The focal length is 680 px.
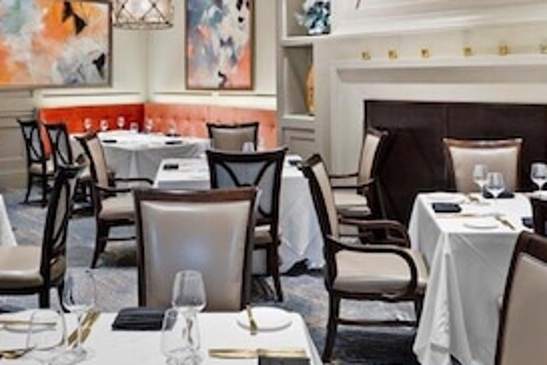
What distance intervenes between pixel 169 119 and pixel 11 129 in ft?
6.76

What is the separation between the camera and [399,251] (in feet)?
11.1

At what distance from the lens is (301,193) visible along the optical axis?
16.1ft

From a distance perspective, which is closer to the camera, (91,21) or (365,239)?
(365,239)

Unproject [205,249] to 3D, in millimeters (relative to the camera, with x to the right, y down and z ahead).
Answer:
(-257, 242, 2605)

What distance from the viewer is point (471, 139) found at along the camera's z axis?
208 inches

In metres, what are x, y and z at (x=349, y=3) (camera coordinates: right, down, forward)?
(0.68, -1.60, 5.98)

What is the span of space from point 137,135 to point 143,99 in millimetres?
2254

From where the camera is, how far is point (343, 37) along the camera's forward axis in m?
5.99

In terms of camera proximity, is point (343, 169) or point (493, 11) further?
point (343, 169)

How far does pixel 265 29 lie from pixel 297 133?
1.60 meters

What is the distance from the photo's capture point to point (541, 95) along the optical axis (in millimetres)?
4794

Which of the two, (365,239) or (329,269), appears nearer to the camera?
(329,269)

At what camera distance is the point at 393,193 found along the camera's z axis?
5.90m

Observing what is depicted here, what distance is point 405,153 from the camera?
5.74 meters

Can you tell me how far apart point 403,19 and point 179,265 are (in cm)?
367

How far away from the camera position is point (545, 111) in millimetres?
4795

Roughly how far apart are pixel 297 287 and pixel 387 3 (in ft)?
8.34

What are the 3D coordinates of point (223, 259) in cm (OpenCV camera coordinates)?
(-19, 28, 261)

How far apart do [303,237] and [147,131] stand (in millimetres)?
5196

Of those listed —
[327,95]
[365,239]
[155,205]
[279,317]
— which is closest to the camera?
[279,317]

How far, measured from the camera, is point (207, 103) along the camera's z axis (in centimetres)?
866

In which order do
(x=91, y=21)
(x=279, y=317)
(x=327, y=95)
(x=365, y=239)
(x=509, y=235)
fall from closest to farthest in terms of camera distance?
(x=279, y=317) → (x=509, y=235) → (x=365, y=239) → (x=327, y=95) → (x=91, y=21)
